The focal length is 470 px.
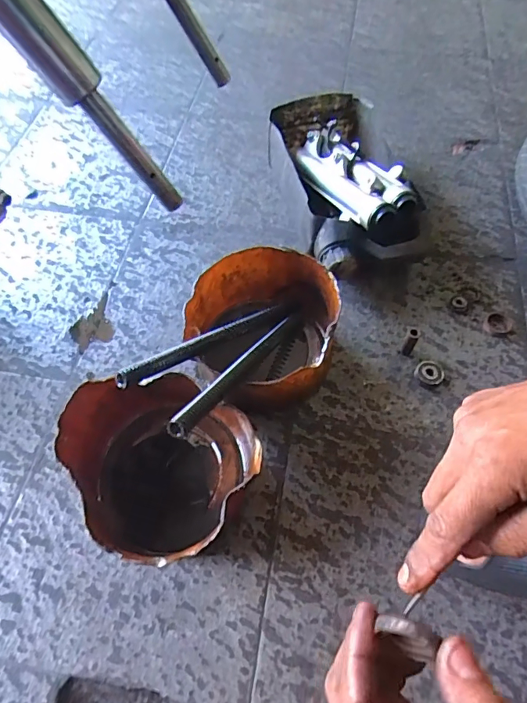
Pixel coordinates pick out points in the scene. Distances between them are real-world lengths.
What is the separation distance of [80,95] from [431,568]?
30.5 cm

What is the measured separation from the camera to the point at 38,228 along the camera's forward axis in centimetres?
76.2

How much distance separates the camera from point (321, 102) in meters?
0.765

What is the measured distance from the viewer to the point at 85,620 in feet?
1.594

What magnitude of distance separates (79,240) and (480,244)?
0.632 metres

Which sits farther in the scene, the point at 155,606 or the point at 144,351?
the point at 144,351

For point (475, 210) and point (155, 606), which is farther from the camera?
point (475, 210)

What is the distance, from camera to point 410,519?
532mm

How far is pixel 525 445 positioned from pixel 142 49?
3.802 ft

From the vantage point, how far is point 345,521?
0.531 meters

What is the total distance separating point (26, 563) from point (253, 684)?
26.6cm

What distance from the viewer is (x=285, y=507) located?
1.768 feet

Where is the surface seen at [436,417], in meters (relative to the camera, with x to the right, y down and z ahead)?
(0.213, 0.081, 0.587)

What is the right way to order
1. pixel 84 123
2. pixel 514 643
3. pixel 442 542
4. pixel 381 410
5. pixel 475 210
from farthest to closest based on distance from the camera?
pixel 84 123
pixel 475 210
pixel 381 410
pixel 514 643
pixel 442 542

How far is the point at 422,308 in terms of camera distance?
673mm

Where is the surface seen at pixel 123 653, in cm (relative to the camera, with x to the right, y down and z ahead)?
(-13.7, 29.5, 47.3)

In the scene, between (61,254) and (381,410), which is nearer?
(381,410)

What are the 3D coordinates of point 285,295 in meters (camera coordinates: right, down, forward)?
(0.030, -0.077, 0.649)

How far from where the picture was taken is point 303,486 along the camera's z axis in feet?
1.809

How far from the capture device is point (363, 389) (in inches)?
24.11

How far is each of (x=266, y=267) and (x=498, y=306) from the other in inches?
13.20

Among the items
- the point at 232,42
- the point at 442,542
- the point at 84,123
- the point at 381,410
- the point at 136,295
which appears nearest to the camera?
the point at 442,542

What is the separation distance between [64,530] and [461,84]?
1055 mm
